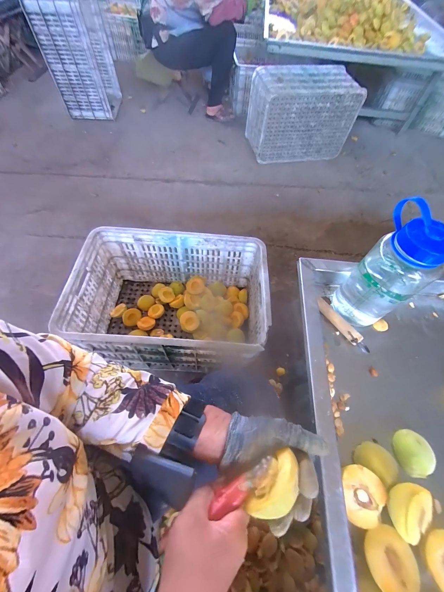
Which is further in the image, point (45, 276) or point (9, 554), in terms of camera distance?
point (45, 276)

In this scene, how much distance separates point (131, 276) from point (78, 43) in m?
1.275

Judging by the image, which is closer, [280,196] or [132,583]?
[132,583]

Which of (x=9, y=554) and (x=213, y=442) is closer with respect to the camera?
(x=9, y=554)

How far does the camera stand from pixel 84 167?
124.6 cm

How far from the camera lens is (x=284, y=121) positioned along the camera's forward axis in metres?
1.200

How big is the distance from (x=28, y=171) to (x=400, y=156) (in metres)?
2.135

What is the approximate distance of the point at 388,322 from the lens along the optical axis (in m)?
0.469

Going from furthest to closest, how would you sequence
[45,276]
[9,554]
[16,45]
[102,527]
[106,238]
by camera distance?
[16,45] > [45,276] > [106,238] > [102,527] > [9,554]

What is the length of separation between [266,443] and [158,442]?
0.392 ft

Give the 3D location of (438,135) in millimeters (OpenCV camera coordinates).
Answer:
(1425, -1056, 1583)

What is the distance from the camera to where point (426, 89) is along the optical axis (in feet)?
4.768

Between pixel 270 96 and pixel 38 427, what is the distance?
151.5 centimetres

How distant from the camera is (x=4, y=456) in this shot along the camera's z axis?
0.160 meters

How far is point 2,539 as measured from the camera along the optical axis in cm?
13.7

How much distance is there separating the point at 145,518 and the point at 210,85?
81.93 inches

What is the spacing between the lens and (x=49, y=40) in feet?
3.852

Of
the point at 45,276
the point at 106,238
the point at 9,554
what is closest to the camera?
the point at 9,554

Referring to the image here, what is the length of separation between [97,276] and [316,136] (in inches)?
51.64

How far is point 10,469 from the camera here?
15.8 centimetres

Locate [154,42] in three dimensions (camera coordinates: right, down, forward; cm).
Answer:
(-37.7, -141.1, 133.5)

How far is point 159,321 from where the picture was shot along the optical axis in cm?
86.9

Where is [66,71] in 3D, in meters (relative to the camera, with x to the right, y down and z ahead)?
(-0.834, -1.201, 1.286)
